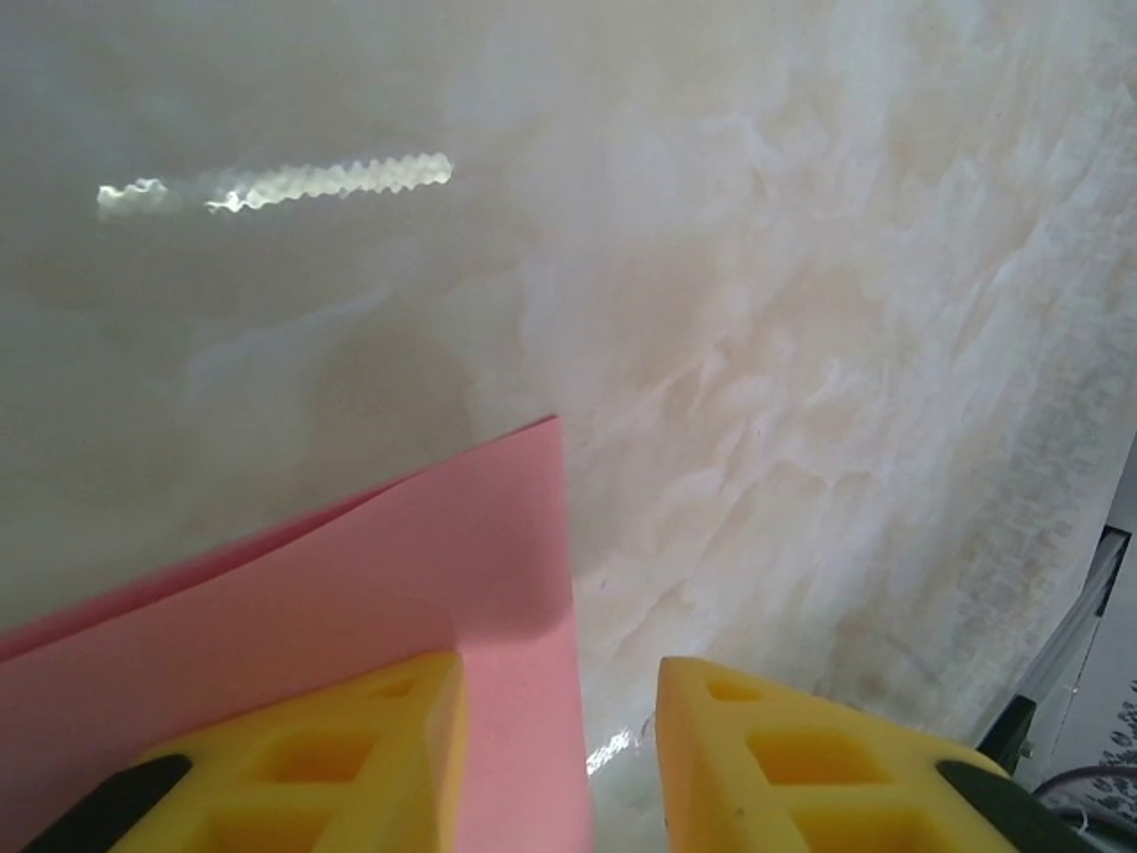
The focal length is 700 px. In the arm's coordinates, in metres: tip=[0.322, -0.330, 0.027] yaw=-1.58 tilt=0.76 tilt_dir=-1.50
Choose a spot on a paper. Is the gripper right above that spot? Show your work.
Paper: at (448, 558)
Going straight down, the gripper lands at: (526, 659)
Error right in the picture ≈ -0.010 m
Error up in the picture ≈ 0.021 m
Picture right, in the arm's axes = (cos(yaw), sin(yaw)) = (cos(-1.58), sin(-1.58)) = (-0.009, -1.000)
Picture up, in the arm's axes = (-sin(yaw), cos(yaw)) = (1.000, -0.009)
Move = error right × picture right + error up × picture up = -0.010 × (-0.009, -1.000) + 0.021 × (1.000, -0.009) = (0.021, 0.010) m
Target = tip + move = (0.322, -0.330) + (0.021, 0.010) = (0.343, -0.320) m
Length of the move = √(0.021² + 0.010²) = 0.023 m
Lined up (within 0.02 m)? 0.023 ≥ 0.02, so no
